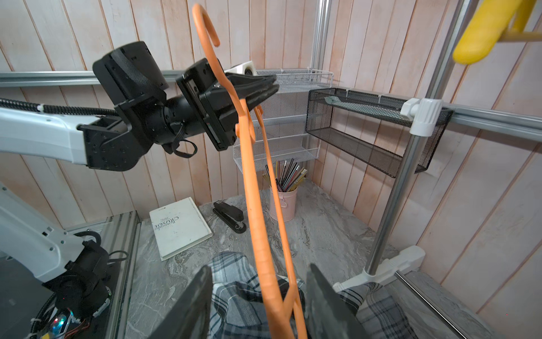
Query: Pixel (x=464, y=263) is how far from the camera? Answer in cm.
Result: Around 44.2 centimeters.
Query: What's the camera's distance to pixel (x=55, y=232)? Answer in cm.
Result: 33.6 centimeters or so.
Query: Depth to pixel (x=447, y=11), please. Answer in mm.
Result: Close to 421 millimeters.
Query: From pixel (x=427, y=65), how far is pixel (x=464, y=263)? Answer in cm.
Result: They're about 44.8 centimeters apart.
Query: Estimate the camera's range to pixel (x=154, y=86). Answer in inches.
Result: Around 9.6 inches.
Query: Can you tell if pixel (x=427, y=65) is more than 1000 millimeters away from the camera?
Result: No
